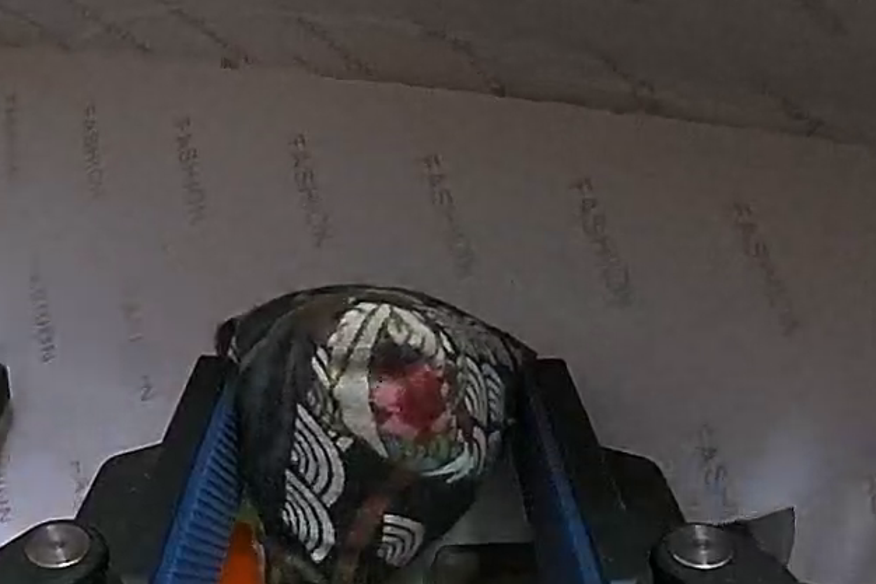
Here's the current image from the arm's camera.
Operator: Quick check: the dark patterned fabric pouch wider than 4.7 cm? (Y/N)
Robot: N.
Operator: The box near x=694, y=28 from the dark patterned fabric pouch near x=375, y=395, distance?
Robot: Looks like 6.3 cm.
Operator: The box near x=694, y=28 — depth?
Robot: Looks like 11.0 cm.
